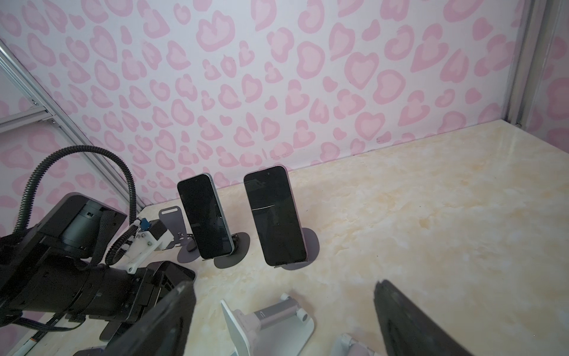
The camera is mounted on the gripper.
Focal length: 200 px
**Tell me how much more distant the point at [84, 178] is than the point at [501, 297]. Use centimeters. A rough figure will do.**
46

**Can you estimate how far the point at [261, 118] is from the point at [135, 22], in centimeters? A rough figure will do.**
37

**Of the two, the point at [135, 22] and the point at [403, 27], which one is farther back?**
point at [135, 22]

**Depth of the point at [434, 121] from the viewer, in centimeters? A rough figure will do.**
49

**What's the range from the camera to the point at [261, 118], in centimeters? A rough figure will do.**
56

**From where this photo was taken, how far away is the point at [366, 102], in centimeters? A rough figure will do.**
50

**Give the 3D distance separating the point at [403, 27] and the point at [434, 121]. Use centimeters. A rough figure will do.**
22

